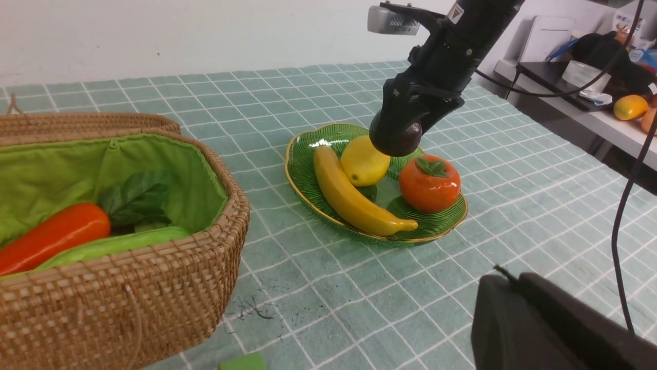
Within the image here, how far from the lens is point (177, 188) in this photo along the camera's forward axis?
440 mm

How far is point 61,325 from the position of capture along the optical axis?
30.3 centimetres

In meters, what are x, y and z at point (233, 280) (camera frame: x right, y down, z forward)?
(-0.092, 0.084, 0.432)

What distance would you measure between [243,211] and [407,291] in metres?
0.245

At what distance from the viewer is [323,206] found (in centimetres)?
59.5

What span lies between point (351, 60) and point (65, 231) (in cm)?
80.7

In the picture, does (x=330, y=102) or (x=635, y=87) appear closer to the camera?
(x=330, y=102)

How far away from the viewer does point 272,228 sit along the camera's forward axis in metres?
0.568

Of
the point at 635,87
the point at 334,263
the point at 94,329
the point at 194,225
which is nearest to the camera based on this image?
the point at 94,329

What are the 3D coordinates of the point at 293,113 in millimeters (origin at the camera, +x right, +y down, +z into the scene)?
(-69, -136, 823)

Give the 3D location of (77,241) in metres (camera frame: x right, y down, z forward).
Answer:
(-0.203, 0.041, 0.372)

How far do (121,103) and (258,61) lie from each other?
0.280 m

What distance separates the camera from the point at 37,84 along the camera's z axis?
0.678 meters

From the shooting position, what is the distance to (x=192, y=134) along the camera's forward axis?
0.689 m

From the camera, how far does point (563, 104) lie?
130.3cm

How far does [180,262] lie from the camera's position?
1.095 ft

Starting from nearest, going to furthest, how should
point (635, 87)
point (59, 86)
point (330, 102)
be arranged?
point (59, 86), point (330, 102), point (635, 87)

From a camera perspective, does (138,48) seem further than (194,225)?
Yes

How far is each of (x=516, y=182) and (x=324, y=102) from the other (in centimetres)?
38.3

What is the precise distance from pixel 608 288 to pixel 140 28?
78.6cm

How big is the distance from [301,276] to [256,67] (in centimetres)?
51.3

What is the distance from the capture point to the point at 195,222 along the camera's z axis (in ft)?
1.419

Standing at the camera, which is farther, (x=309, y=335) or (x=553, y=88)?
(x=553, y=88)
